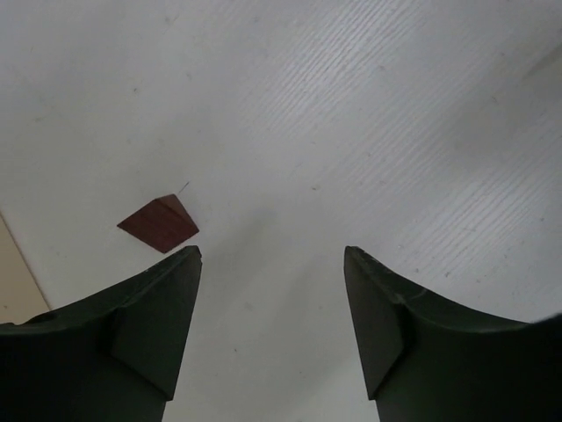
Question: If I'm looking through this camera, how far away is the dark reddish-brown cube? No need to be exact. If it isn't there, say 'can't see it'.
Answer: 20 centimetres

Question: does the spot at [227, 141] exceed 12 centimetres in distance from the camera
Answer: yes

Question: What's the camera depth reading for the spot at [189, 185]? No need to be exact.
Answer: 21 centimetres

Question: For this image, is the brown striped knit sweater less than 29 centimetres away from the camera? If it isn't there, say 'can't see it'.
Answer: can't see it

